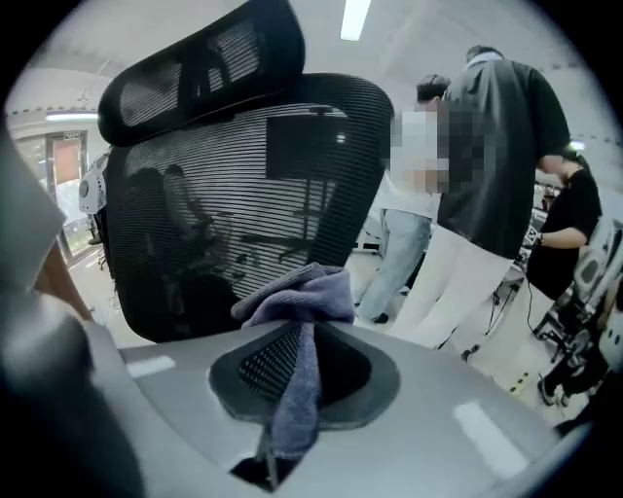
is there a grey-purple cloth here Yes.
distance from camera to the point at (264, 314)? Tell me briefly. About 3.9 inches.
